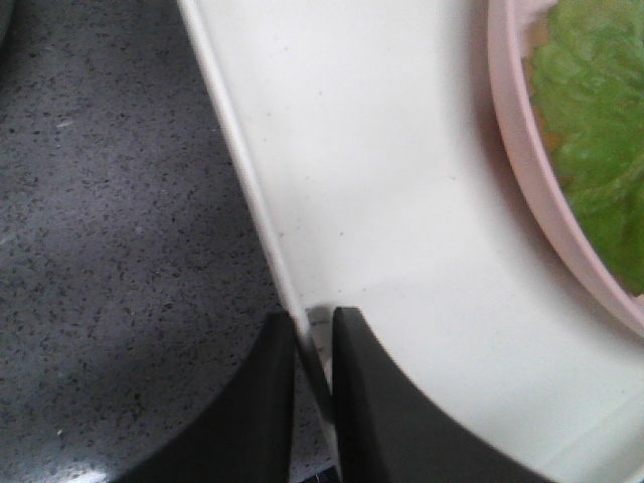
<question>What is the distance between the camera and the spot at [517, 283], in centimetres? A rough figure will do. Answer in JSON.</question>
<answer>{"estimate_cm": 16}</answer>
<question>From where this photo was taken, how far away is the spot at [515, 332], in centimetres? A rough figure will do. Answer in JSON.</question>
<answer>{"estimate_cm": 16}</answer>
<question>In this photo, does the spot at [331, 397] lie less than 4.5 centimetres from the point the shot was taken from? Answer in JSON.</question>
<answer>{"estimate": false}</answer>
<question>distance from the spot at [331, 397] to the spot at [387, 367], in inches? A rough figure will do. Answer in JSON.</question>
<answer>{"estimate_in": 1}</answer>
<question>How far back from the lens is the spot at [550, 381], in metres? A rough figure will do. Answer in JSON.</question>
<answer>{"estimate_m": 0.16}</answer>
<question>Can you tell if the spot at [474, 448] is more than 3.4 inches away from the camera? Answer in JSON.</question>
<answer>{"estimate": false}</answer>
